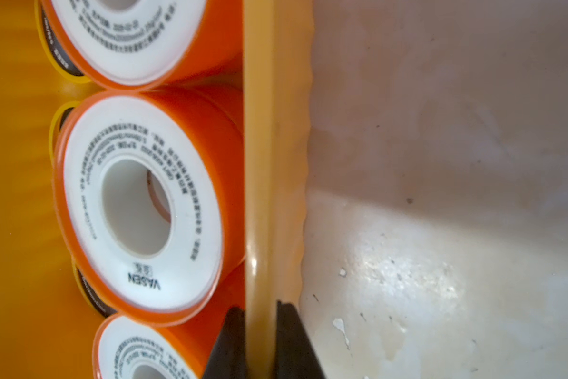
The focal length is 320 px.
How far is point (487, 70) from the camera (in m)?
0.096
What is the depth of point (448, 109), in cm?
10.2
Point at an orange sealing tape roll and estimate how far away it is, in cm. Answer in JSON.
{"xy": [149, 152], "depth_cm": 10.1}
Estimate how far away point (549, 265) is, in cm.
9.9
